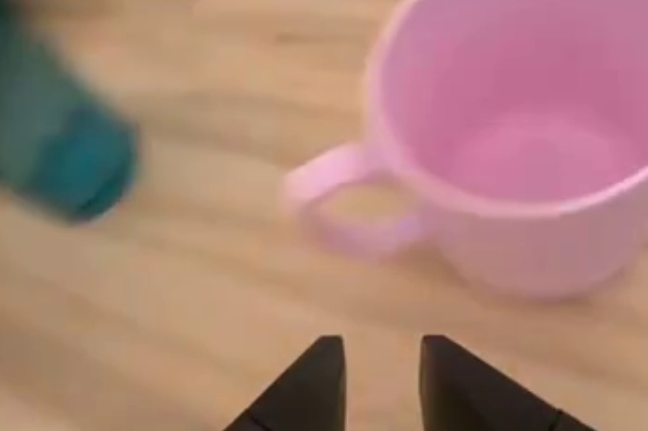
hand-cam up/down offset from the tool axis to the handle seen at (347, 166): 0.018 m up
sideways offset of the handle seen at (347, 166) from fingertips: 0.006 m left
